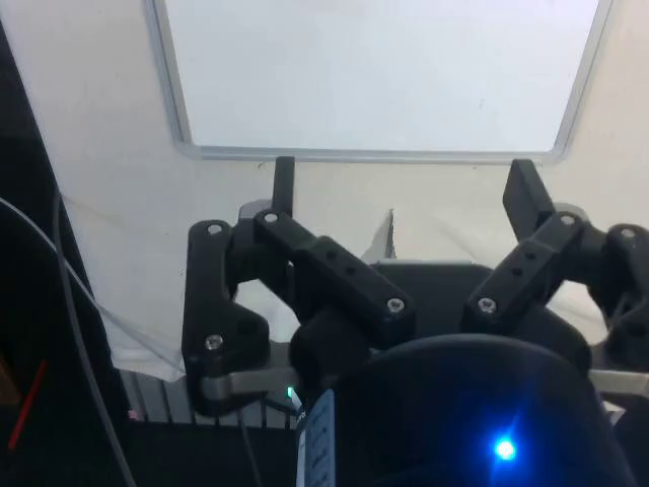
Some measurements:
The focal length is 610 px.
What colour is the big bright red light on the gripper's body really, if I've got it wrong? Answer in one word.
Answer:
Blue
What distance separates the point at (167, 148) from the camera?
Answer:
25.1 in
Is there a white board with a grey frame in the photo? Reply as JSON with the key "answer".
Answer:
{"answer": "yes"}
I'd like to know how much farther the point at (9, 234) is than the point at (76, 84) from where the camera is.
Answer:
7.8 in
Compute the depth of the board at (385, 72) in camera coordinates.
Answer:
22.2 in
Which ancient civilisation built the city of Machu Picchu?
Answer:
Machu Picchu was built by the Inca.
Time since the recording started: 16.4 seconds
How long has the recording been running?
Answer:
The recording has been running for 16.4 seconds.
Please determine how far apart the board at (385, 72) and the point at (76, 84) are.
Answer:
11.5 in
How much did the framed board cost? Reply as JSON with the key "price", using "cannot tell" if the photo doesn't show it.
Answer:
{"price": "cannot tell"}
